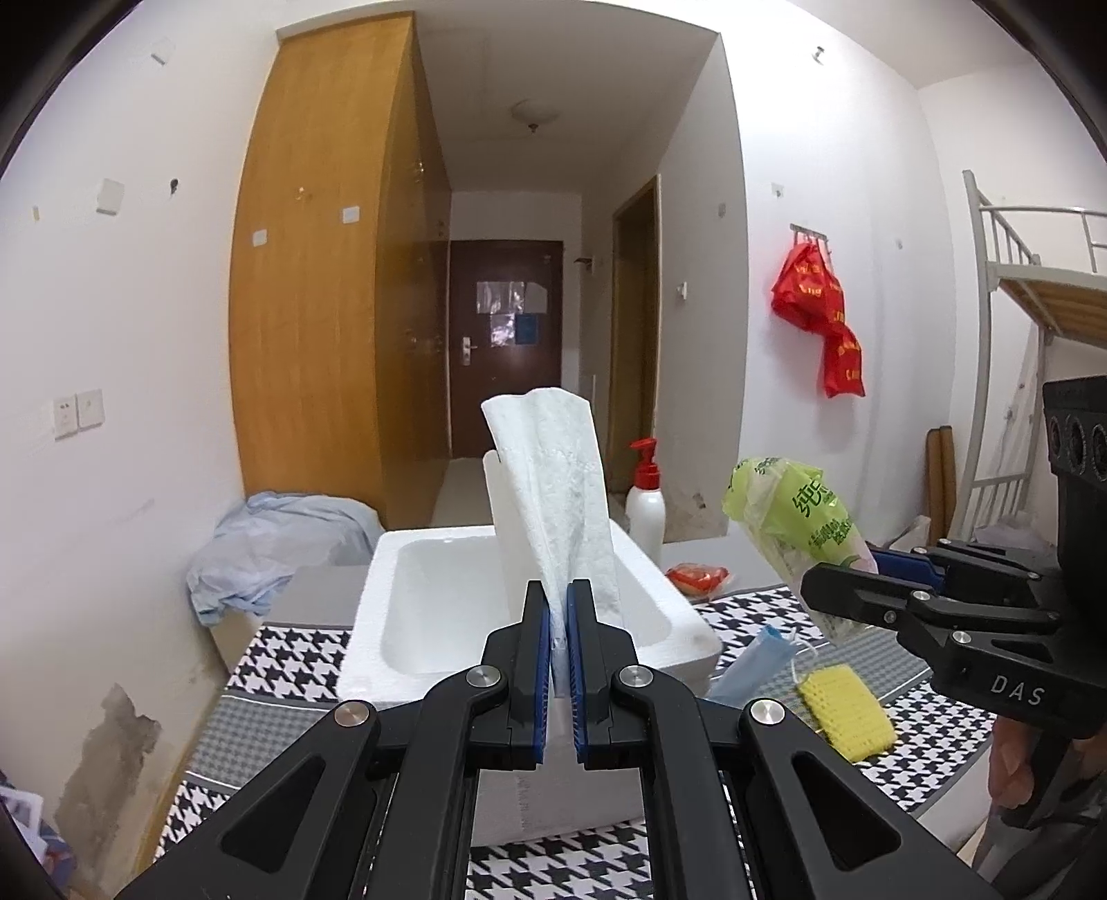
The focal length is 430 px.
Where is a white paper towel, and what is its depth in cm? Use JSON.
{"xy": [547, 491], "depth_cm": 13.9}
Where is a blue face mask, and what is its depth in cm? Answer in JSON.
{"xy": [770, 651], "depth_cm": 29.3}
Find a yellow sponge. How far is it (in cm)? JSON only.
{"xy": [858, 729], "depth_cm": 25.5}
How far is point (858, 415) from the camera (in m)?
1.512
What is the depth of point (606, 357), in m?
3.005
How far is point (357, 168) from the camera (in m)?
1.039
